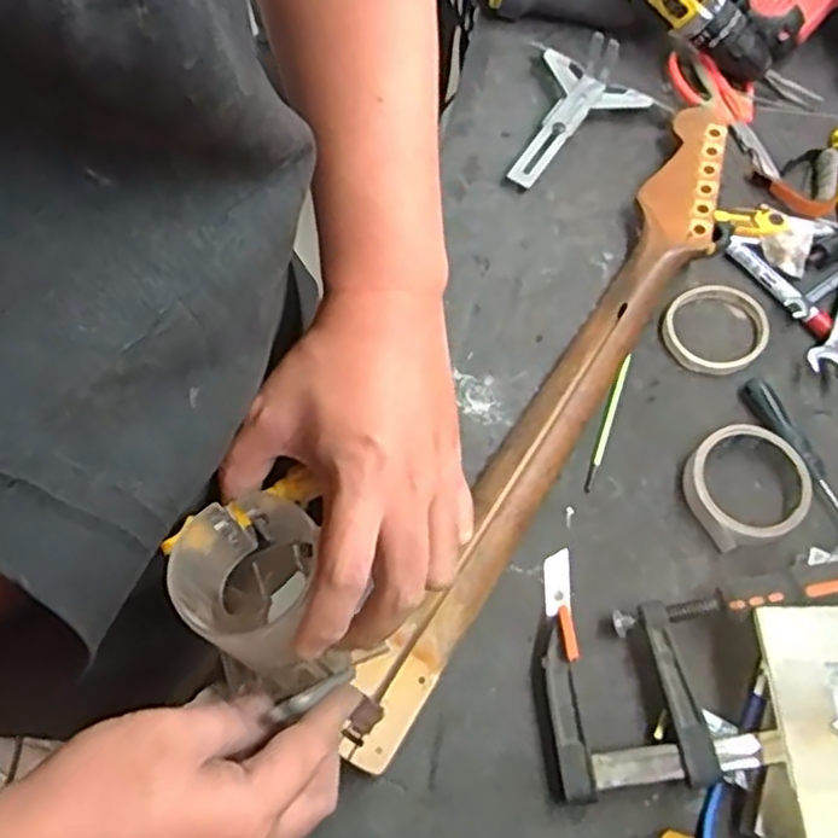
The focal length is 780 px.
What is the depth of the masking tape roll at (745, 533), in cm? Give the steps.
Edges: (712, 432), (785, 535)
Actual size: about 9.7 cm
Apparent size = sqrt((785 - 712)^2 + (535 - 432)^2) = 126 px
Depth = focal length * actual size / apparent size = 780 * 9.7 / 126 = 60.0 cm
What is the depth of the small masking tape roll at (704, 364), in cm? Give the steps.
Edges: (659, 330), (770, 330)
Actual size: about 9.4 cm
Apparent size = 770 - 659 = 111 px
Depth = focal length * actual size / apparent size = 780 * 9.4 / 111 = 66.1 cm
